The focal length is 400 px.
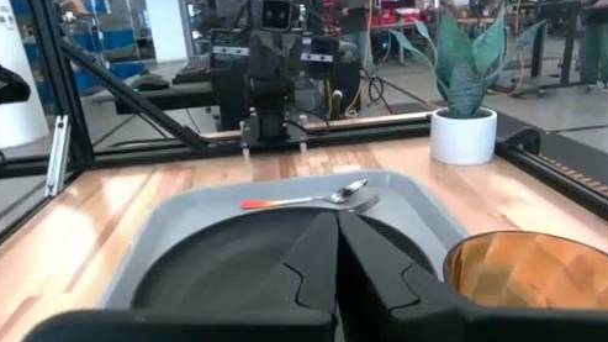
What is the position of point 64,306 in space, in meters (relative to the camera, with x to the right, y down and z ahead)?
(-0.227, 0.129, 0.375)

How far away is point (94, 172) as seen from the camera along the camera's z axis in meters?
0.734

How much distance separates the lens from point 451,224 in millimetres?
427

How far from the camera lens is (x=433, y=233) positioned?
44.9cm

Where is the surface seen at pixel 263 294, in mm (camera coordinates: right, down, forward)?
(-6, 19, 63)

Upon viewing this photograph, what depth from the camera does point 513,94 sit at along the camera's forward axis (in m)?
4.923

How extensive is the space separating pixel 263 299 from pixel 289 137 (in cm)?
70.6

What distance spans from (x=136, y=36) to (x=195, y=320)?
14.407ft

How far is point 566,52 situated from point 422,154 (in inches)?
190.33

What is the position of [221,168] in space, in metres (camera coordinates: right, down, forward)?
(-0.145, -0.004, 0.703)

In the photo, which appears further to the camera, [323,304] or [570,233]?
[570,233]

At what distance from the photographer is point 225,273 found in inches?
15.33

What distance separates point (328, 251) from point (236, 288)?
31.2cm

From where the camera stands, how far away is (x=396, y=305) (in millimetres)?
61

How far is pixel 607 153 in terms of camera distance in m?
3.023

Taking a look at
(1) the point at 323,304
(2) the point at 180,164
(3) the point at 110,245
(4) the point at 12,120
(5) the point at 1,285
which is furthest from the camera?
(4) the point at 12,120

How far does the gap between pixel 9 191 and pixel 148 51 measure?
11.819 feet

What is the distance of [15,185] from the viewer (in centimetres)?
72.8

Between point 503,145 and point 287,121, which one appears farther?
point 287,121

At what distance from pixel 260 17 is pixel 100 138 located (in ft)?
1.597

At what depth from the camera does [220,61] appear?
0.562 metres

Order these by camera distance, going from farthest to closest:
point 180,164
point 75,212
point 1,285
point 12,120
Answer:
point 12,120 > point 180,164 > point 75,212 > point 1,285

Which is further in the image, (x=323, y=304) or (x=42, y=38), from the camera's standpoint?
(x=42, y=38)
